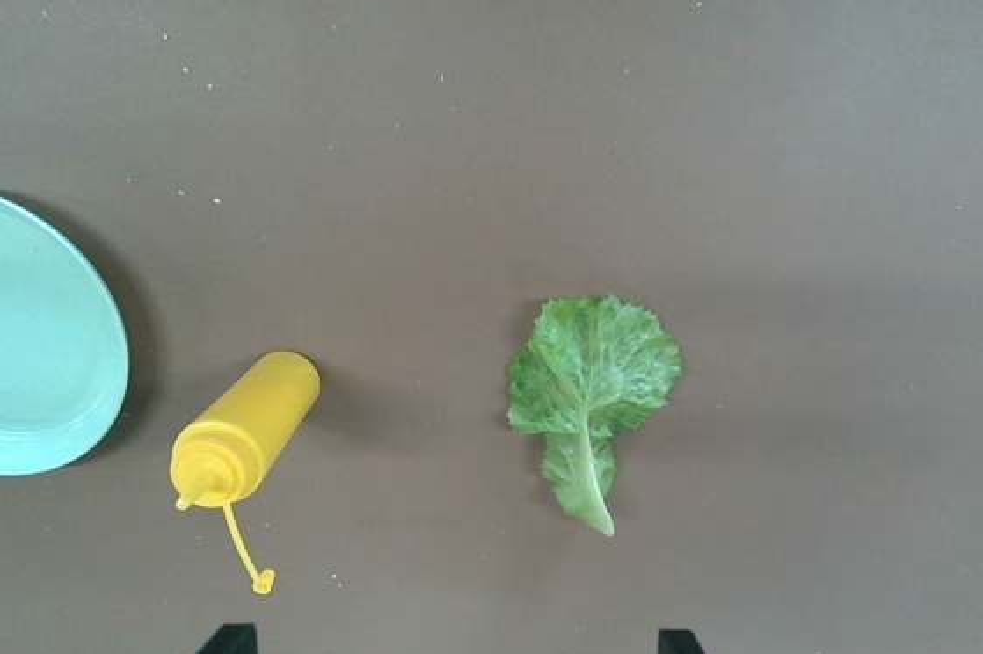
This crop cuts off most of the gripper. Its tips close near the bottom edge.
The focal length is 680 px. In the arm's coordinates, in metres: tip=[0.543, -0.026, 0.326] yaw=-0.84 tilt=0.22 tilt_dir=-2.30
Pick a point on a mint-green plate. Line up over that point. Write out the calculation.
Mint-green plate: at (34, 336)
Where the gripper would land: (475, 325)
Gap right in the picture: about -0.304 m
Gap up in the picture: about 0.000 m
Picture right, in the arm's axes = (cos(yaw), sin(yaw)) = (cos(-0.84), sin(-0.84)) = (0.667, -0.745)
Picture up, in the arm's axes = (-sin(yaw), cos(yaw)) = (0.745, 0.667)
Move = gap right * picture right + gap up * picture up = -0.304 * (0.667, -0.745) + 0.000 * (0.745, 0.667) = (-0.203, 0.226) m
Goal = tip + move = (0.543, -0.026) + (-0.203, 0.226) = (0.340, 0.200) m
Length of the move = sqrt((-0.203)^2 + 0.226^2) = 0.304 m
Lined up to begin with (within 0.02 m)? 0.304 >= 0.02, so no
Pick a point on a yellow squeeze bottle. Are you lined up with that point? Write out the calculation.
Yellow squeeze bottle: at (225, 454)
Where the gripper would land: (475, 325)
Gap right in the picture: about -0.123 m
Gap up in the picture: about -0.026 m
Picture right, in the arm's axes = (cos(yaw), sin(yaw)) = (cos(-0.84), sin(-0.84)) = (0.667, -0.745)
Picture up, in the arm's axes = (-sin(yaw), cos(yaw)) = (0.745, 0.667)
Move = gap right * picture right + gap up * picture up = -0.123 * (0.667, -0.745) + (-0.026) * (0.745, 0.667) = (-0.101, 0.074) m
Goal = tip + move = (0.543, -0.026) + (-0.101, 0.074) = (0.442, 0.048) m
Length of the move = sqrt((-0.101)^2 + 0.074^2) = 0.125 m
Lined up (within 0.02 m)? 0.125 >= 0.02, so no
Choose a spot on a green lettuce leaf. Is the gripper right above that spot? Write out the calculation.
Green lettuce leaf: at (597, 368)
Where the gripper would land: (475, 325)
Gap right in the picture: about 0.083 m
Gap up in the picture: about -0.027 m
Picture right, in the arm's axes = (cos(yaw), sin(yaw)) = (cos(-0.84), sin(-0.84)) = (0.667, -0.745)
Picture up, in the arm's axes = (-sin(yaw), cos(yaw)) = (0.745, 0.667)
Move = gap right * picture right + gap up * picture up = 0.083 * (0.667, -0.745) + (-0.027) * (0.745, 0.667) = (0.035, -0.080) m
Goal = tip + move = (0.543, -0.026) + (0.035, -0.080) = (0.578, -0.106) m
Length of the move = sqrt(0.035^2 + (-0.080)^2) = 0.087 m
Lined up (within 0.02 m)? 0.087 >= 0.02, so no
